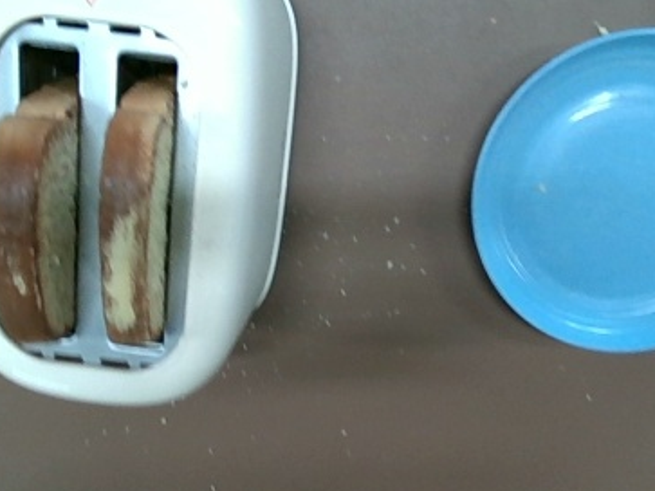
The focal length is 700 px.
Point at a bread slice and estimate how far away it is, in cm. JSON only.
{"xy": [139, 136], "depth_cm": 25.6}
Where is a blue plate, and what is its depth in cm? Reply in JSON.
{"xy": [637, 190], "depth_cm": 44.3}
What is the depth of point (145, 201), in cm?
25.6
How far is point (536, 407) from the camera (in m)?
0.494
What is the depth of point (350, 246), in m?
0.467
